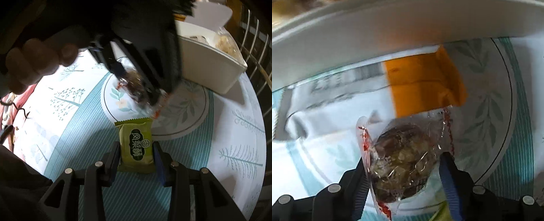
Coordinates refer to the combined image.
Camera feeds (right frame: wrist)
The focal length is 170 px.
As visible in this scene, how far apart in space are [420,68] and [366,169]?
78 millimetres

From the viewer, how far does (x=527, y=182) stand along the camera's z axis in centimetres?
15.1

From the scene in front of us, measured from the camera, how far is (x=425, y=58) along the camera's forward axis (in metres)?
0.127

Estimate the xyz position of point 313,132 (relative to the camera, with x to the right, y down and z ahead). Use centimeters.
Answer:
(-7.6, 1.8, 12.5)

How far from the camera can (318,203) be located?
0.200 ft

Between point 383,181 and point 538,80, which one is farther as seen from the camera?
point 538,80

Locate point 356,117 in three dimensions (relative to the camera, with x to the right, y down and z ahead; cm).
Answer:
(-3.8, 0.5, 12.5)

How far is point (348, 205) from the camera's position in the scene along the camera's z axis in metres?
0.067

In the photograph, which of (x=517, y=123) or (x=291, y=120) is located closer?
(x=291, y=120)

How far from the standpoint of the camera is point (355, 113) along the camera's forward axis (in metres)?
0.124

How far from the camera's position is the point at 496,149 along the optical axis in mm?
143

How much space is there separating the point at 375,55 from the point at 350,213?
10.3 cm

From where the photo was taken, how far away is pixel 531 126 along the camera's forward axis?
0.481ft

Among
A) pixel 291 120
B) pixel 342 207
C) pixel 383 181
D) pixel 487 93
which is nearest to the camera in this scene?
pixel 342 207

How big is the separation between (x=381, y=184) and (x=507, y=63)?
0.148 m

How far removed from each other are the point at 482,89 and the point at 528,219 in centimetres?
11.0

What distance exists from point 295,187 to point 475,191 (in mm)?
151

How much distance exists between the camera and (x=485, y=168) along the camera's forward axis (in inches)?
5.62

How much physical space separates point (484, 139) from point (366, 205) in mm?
119

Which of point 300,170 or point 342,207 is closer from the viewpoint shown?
point 342,207

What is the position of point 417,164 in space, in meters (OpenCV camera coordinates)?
(0.006, 0.033, 0.102)

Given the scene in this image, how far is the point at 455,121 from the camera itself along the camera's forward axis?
13.7cm

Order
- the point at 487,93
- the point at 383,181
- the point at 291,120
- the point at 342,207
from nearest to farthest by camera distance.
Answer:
the point at 342,207 → the point at 383,181 → the point at 291,120 → the point at 487,93
